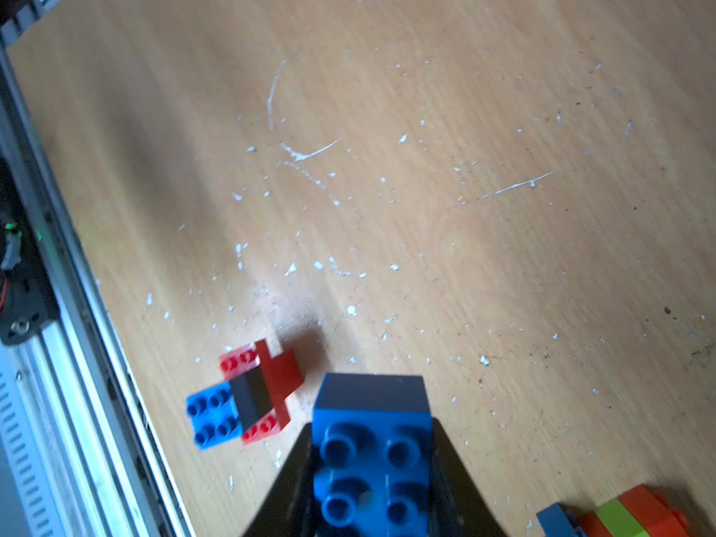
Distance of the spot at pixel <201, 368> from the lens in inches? The camera's distance to the spot at pixel <201, 368> comes out to 11.6in.
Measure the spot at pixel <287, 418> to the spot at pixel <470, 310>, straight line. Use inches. The segment joining the spot at pixel <287, 418> and the spot at pixel <470, 310> has a length of 6.5in.
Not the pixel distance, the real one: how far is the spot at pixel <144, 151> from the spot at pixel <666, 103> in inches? The real-world distance between the spot at pixel <144, 151> and the spot at pixel <666, 103> is approximately 18.5in.
